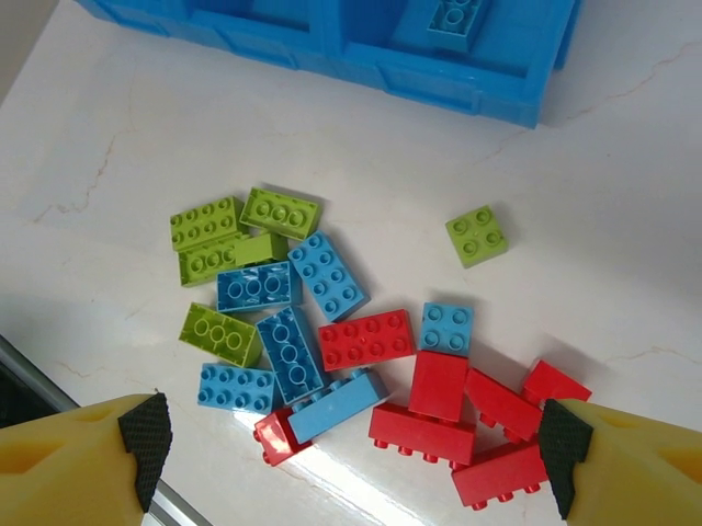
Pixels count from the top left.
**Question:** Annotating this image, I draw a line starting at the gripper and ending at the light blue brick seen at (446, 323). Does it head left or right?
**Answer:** Right

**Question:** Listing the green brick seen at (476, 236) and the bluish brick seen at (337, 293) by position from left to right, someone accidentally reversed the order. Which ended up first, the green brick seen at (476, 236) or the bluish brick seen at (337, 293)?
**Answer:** The green brick

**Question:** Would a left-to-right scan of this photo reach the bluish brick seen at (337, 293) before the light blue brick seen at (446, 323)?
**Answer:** Yes

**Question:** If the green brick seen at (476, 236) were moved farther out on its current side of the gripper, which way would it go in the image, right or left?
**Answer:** Right

